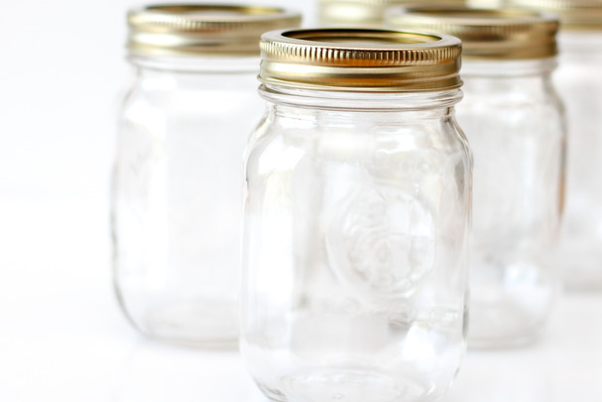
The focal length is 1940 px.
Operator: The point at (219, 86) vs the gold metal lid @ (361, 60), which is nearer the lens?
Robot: The gold metal lid @ (361, 60).
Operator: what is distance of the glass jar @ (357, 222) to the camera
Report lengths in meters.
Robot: 0.71 meters.
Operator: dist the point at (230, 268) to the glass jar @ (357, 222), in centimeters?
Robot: 10 centimeters.
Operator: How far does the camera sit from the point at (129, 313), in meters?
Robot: 0.79 meters.
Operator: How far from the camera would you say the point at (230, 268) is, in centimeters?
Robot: 80 centimeters.
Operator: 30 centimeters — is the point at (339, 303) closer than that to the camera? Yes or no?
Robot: No.
